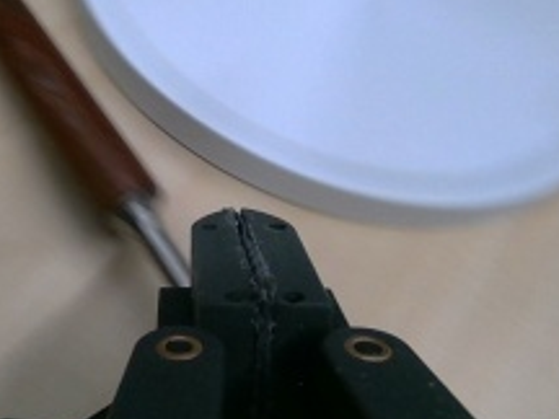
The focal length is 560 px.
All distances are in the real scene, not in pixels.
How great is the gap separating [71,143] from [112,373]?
58 millimetres

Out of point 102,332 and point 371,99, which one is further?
point 371,99

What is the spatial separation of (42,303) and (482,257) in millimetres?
128

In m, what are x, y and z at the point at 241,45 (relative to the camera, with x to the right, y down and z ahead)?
(-0.013, -0.053, 0.182)

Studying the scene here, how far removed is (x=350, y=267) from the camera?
16.2cm

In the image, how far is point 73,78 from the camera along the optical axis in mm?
147

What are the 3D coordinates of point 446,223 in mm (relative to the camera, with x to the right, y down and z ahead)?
(49, 4, 178)

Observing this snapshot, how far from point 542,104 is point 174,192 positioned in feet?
0.438

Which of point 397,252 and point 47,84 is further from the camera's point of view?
point 397,252

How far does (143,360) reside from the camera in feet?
0.213

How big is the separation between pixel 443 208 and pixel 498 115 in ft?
0.164

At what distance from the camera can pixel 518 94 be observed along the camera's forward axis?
0.210 metres

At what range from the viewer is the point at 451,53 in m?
0.212

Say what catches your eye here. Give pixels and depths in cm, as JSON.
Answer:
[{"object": "handle", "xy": [42, 73], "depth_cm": 14.3}]

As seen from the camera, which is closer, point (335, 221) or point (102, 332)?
point (102, 332)

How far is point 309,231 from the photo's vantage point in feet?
0.539

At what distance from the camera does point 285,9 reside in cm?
19.9

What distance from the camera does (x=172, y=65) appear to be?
0.546 ft
